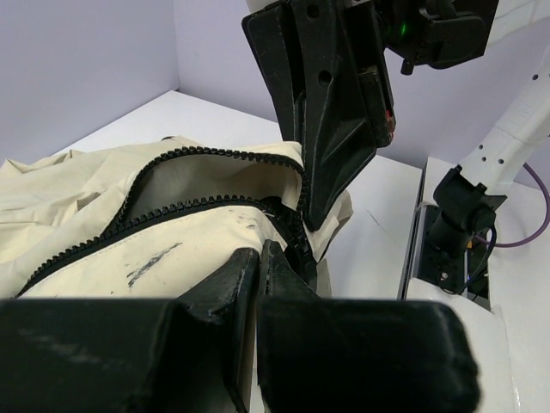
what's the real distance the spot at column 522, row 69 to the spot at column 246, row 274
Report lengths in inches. 30.2 in
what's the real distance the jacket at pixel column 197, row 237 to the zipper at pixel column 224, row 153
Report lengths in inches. 1.7 in
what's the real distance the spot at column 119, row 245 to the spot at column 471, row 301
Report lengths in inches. 21.0 in
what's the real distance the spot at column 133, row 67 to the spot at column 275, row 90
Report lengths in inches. 28.2 in
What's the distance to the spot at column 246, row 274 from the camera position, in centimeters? 10.1 cm
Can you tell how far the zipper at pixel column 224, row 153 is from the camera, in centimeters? 15.5 cm
